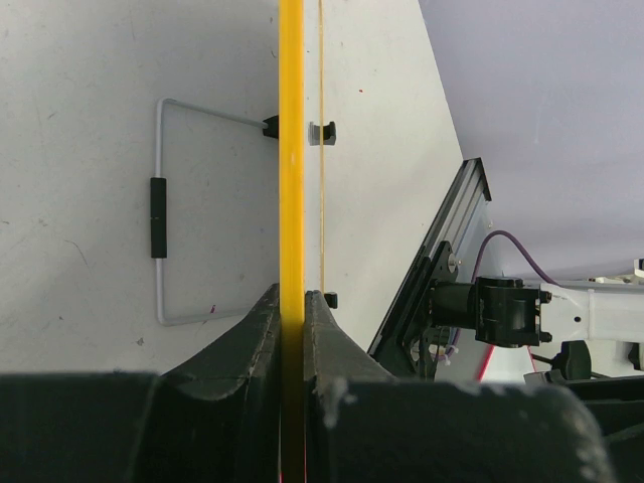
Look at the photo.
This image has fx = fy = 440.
Which is closer: the spot at pixel column 452, row 57, the spot at pixel column 354, row 88?
Answer:
The spot at pixel column 354, row 88.
Which is closer: the spot at pixel column 389, row 53, the spot at pixel column 279, row 380?
Answer:
The spot at pixel column 279, row 380.
Which is closer: the spot at pixel column 480, row 118, the spot at pixel column 59, row 307?
Answer:
The spot at pixel column 59, row 307.
From the spot at pixel column 279, row 380, how far is the spot at pixel column 354, row 88 (cm)? No need to be exact.
Answer:
About 42cm.
Between the spot at pixel column 480, row 118 and the spot at pixel column 59, row 307, how far is it (cm)? No need to be exact.
Answer:
About 67cm.
Can you measure the spot at pixel column 452, row 57 to the spot at pixel column 632, row 179 (cm)? No need to be exact.
Answer:
About 34cm.
Range to the spot at pixel column 632, row 179 (cm)? No need to be exact.
Answer:
About 68cm.
